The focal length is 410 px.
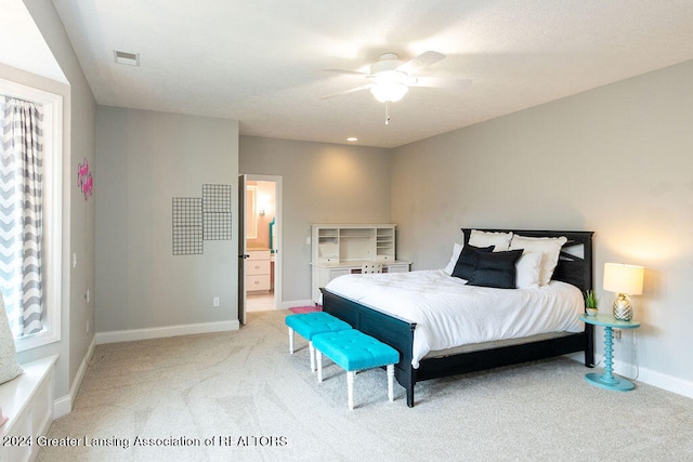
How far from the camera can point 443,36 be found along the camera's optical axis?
9.40 ft

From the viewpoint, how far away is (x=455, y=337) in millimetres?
3221

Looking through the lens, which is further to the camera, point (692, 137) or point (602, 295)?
point (602, 295)

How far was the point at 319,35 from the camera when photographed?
2.86m

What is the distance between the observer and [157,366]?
3.88 m

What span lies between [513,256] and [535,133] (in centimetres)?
151

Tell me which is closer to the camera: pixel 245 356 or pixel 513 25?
pixel 513 25

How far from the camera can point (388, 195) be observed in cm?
728

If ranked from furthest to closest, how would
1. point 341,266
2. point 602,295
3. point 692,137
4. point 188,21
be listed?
point 341,266
point 602,295
point 692,137
point 188,21

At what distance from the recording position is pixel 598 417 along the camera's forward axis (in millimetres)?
2916

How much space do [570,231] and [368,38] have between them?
2.87 metres

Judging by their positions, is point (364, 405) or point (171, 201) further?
point (171, 201)

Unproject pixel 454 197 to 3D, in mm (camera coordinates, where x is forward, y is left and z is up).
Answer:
(5770, -1519, 473)

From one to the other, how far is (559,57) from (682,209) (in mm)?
1605

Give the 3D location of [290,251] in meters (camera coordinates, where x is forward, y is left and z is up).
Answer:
(6.50, 0.89, -0.33)

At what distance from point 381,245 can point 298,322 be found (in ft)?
11.2

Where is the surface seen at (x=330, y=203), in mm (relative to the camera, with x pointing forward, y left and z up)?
(6832, 262, 452)

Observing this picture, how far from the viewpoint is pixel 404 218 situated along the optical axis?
6.93 meters

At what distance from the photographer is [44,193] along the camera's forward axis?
2.84 m

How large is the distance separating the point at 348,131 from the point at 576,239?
3.26 meters

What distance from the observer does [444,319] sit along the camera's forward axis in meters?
3.22

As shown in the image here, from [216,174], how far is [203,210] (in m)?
0.48

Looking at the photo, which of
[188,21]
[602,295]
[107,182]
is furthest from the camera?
[107,182]
